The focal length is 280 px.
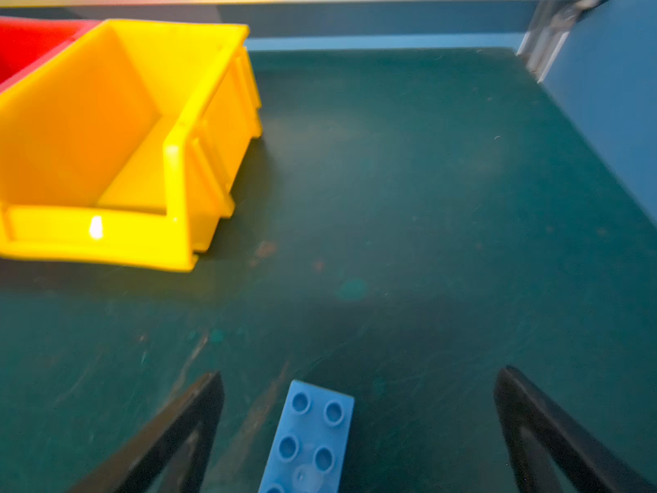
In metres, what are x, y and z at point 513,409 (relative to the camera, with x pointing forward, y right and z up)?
(0.084, 0.057, -0.047)

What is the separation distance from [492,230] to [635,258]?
0.100m

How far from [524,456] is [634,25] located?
39.8 centimetres

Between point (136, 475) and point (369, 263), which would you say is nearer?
point (136, 475)

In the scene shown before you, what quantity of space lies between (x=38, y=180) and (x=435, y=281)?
0.257 metres

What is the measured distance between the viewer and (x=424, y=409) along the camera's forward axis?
149mm

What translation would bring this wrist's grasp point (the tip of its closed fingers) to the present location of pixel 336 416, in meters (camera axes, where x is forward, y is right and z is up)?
(0.039, -0.001, -0.030)

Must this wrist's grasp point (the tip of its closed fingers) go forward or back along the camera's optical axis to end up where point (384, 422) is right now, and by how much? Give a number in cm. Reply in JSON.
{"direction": "forward", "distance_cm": 5.0}

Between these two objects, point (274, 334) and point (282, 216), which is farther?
point (282, 216)

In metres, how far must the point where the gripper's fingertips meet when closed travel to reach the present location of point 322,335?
0.075

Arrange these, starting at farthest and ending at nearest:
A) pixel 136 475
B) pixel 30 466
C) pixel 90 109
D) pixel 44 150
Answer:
pixel 90 109 > pixel 44 150 > pixel 30 466 > pixel 136 475

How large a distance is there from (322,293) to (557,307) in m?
0.152

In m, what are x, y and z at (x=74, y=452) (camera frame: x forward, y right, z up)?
(0.150, -0.123, -0.093)

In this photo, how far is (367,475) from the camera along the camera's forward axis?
13.6 cm

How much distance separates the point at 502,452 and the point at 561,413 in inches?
3.60

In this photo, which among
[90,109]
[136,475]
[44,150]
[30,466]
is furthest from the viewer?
[90,109]

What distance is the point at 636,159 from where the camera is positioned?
24.0 centimetres

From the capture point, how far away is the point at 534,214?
0.209 m

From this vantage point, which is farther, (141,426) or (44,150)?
(44,150)

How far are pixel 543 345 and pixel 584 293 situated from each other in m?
0.052

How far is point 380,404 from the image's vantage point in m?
0.151

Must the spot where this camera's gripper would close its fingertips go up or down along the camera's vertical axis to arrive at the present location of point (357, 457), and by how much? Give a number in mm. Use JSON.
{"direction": "down", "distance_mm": 51}

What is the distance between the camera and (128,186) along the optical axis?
0.761 ft

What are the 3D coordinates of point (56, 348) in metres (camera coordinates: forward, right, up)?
(0.176, -0.158, -0.055)

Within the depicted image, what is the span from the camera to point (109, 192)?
0.742 feet

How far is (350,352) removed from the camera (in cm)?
16.5

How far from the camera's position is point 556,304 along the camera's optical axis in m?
0.172
